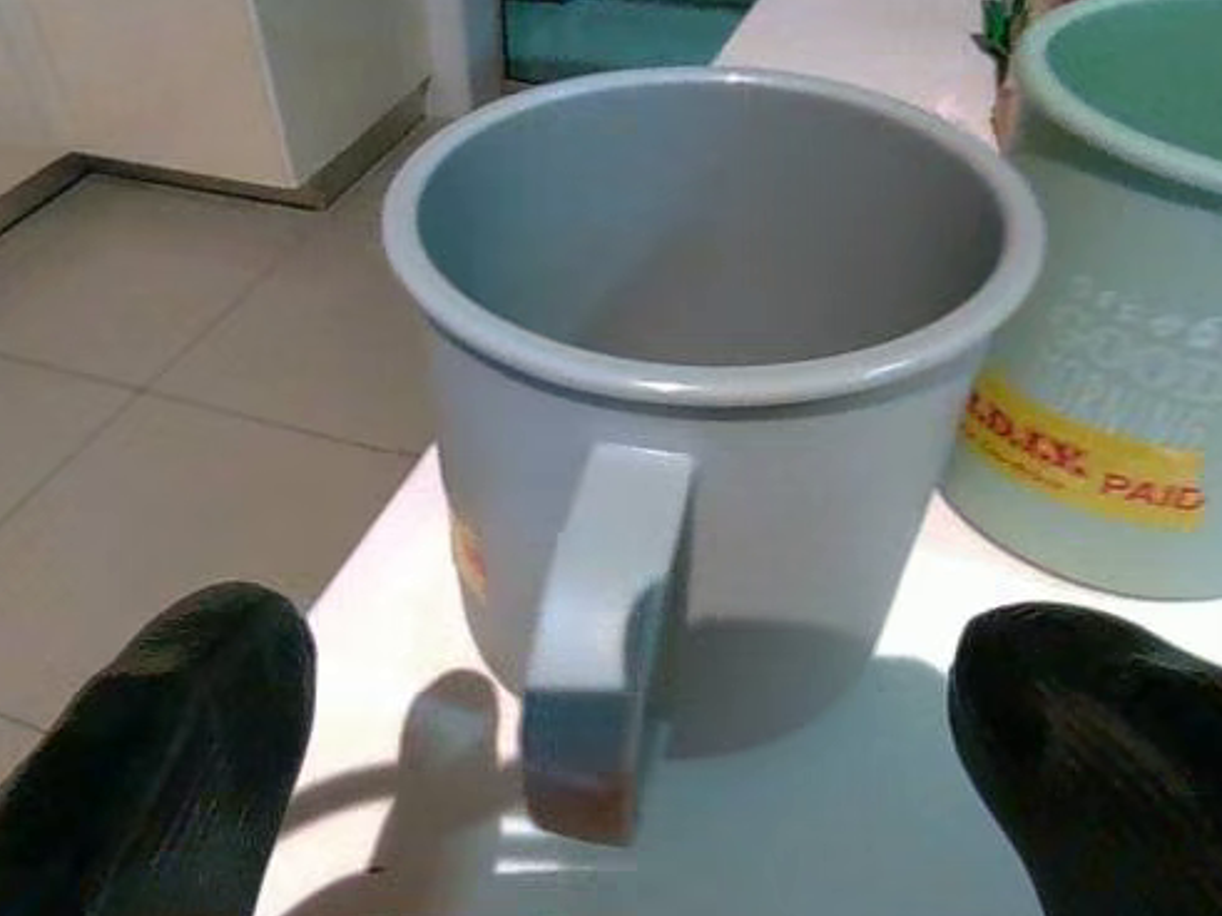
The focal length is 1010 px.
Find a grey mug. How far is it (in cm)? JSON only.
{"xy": [695, 411], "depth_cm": 10.8}
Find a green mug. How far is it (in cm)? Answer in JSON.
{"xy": [1193, 297], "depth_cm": 14.1}
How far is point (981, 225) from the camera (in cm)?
13.4
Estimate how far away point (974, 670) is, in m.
0.096
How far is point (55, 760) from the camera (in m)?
0.068
